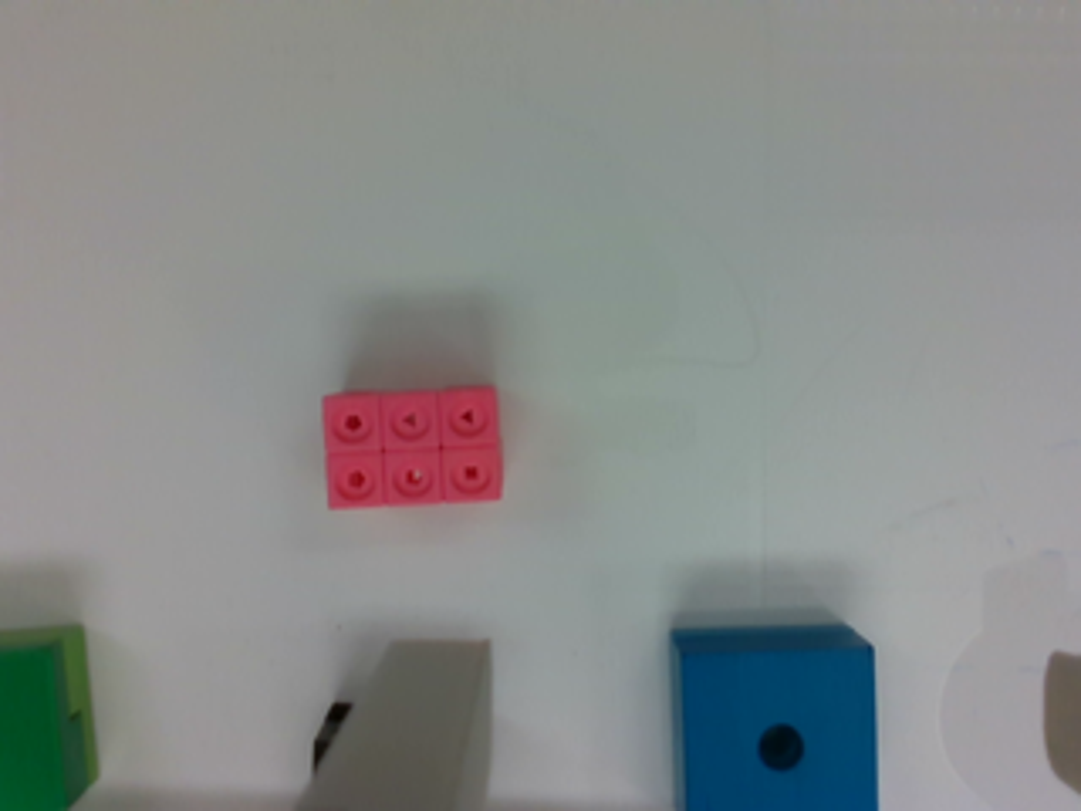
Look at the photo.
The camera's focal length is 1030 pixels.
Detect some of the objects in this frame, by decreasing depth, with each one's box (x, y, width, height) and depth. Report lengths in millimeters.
1. blue cube: [672, 625, 206, 186], 369 mm
2. green block: [0, 625, 98, 186], 365 mm
3. pink block: [385, 449, 58, 58], 361 mm
4. pink block: [443, 446, 60, 57], 359 mm
5. pink block: [328, 453, 57, 57], 357 mm
6. pink block: [324, 392, 58, 61], 356 mm
7. pink block: [439, 385, 61, 61], 356 mm
8. pink block: [382, 392, 57, 57], 355 mm

